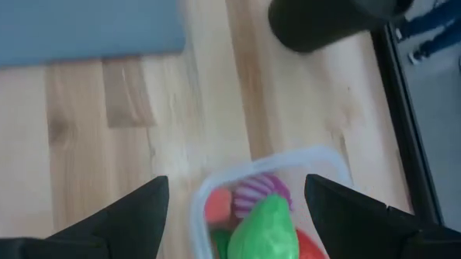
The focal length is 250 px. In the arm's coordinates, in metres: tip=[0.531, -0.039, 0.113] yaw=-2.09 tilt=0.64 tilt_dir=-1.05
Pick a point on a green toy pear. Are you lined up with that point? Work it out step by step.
Green toy pear: at (263, 245)
Going straight down, the gripper lands at: (175, 185)
Offset right in the picture ~ 0.042 m
Offset up in the picture ~ -0.038 m
Picture right, in the arm's axes = (cos(yaw), sin(yaw)) = (cos(-2.09), sin(-2.09)) = (-0.496, -0.868)
Picture up, in the arm's axes = (-sin(yaw), cos(yaw)) = (0.868, -0.496)
Move = offset right * picture right + offset up * picture up = 0.042 * (-0.496, -0.868) + (-0.038) * (0.868, -0.496) = (-0.054, -0.018) m
Goal = tip + move = (0.531, -0.039) + (-0.054, -0.018) = (0.477, -0.057) m
Length of the move = sqrt((-0.054)**2 + (-0.018)**2) = 0.057 m
Lined up (within 0.02 m)? 0.057 >= 0.02, so no
